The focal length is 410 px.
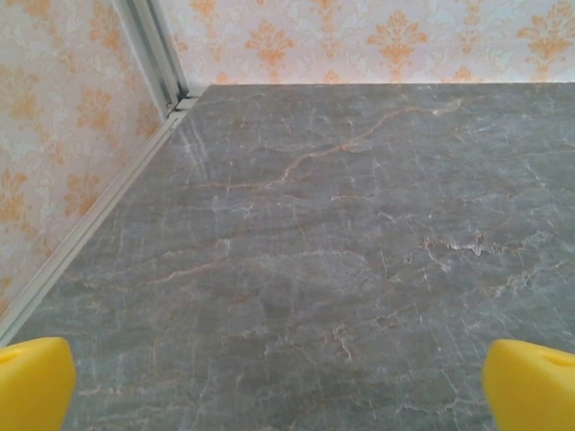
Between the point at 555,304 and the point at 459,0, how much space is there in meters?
0.296

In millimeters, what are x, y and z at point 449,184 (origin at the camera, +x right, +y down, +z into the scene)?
(125, -24, 319)

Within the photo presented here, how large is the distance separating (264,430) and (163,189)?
230mm

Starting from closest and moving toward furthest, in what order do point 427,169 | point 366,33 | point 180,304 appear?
point 180,304
point 427,169
point 366,33

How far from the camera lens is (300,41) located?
46.0 centimetres

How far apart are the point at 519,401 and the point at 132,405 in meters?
0.215

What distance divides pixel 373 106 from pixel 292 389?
0.288 meters

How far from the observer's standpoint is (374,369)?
0.229m

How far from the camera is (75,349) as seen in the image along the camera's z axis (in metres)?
0.266

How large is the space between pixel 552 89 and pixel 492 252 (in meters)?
0.215

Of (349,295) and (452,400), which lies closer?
(452,400)

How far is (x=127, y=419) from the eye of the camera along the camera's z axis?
229mm

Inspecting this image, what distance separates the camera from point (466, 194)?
309 mm

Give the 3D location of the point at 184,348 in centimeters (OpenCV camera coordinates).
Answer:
(-6.4, 8.3, 25.5)

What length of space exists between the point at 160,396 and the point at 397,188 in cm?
22.1

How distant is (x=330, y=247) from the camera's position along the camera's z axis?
0.962 ft

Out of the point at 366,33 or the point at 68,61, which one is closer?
the point at 68,61

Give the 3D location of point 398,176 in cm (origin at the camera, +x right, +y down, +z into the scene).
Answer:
(9.0, -3.2, 33.5)

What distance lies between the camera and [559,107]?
14.34 inches

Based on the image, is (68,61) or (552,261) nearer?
(552,261)

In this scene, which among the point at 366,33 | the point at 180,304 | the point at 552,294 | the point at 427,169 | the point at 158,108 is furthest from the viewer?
the point at 158,108

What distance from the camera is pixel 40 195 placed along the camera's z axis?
0.384 metres

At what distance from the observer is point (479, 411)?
20.6 cm
